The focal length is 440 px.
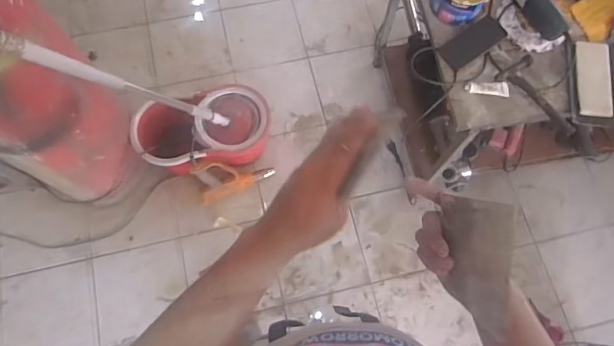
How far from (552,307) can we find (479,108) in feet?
2.851

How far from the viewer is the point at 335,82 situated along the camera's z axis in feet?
5.598

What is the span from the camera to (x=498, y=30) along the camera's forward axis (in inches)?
42.58

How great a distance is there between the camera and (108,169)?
1.404 m

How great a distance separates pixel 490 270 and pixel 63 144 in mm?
1110

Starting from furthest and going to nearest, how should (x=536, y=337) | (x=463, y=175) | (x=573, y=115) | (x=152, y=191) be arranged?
1. (x=152, y=191)
2. (x=463, y=175)
3. (x=573, y=115)
4. (x=536, y=337)

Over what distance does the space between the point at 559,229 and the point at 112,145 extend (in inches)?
61.41

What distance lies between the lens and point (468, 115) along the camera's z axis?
3.417ft

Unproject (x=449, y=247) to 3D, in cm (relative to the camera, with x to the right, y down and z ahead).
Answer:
(15.5, 8.0, 48.0)

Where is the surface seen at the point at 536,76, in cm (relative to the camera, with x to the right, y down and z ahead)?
(55.0, -23.1, 106.3)

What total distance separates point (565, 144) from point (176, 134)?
1346mm

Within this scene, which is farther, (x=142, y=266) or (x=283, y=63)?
(x=283, y=63)

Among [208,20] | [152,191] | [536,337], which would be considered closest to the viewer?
[536,337]

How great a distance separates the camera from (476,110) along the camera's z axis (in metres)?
1.034

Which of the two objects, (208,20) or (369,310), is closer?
(369,310)

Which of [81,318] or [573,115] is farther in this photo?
[81,318]

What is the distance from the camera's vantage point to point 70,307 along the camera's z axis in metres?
1.443

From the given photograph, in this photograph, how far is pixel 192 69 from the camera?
172.7cm

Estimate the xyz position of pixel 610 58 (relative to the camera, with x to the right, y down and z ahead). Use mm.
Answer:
(736, -278, 1076)

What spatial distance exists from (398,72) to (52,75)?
1099mm

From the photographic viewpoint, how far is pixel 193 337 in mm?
417

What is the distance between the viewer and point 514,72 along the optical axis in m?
1.062

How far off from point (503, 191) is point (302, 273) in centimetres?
79.3
